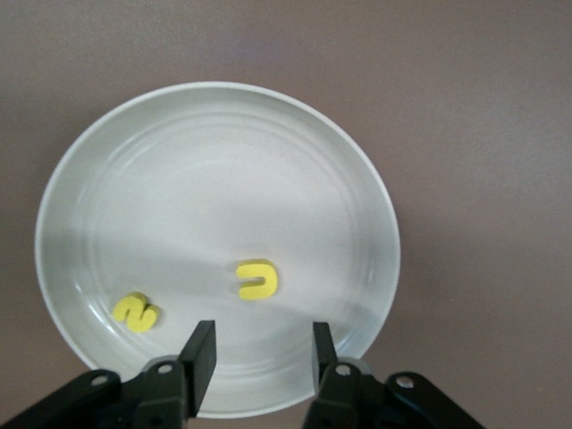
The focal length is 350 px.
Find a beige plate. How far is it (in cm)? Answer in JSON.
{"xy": [214, 178], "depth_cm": 19.9}
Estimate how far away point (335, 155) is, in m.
0.189
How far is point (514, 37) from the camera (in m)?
0.195
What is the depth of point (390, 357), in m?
0.242
